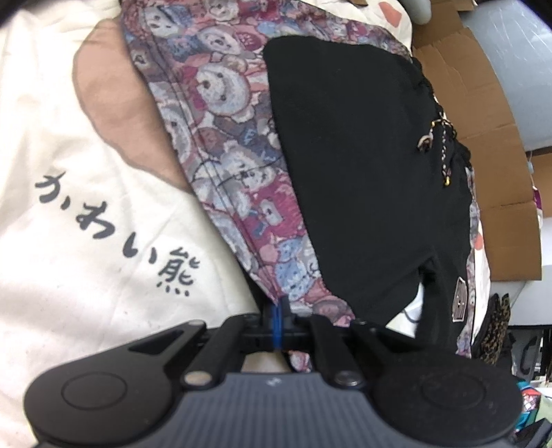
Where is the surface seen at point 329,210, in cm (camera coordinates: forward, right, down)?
(20.0, 4.5, -2.9)

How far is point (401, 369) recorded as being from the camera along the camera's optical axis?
0.06m

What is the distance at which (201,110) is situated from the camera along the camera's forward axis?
16.0 centimetres

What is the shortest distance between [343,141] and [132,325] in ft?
0.70

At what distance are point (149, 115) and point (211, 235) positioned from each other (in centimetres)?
9.4

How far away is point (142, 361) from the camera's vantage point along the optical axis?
0.06 meters

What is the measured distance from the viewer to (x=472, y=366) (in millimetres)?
54

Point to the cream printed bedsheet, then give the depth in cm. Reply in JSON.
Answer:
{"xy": [69, 241], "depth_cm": 10.8}

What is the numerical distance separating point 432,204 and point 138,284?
0.34 m

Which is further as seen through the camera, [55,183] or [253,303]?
[253,303]

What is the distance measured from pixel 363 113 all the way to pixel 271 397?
263 millimetres

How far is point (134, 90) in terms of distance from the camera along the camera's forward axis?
132mm

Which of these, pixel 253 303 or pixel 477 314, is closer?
pixel 253 303

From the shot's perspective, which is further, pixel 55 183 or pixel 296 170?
pixel 296 170

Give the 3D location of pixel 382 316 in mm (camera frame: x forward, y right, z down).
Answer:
(219, 102, 64)

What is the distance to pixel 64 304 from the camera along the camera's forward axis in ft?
0.33

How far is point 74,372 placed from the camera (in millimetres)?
51

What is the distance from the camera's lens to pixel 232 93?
169 millimetres
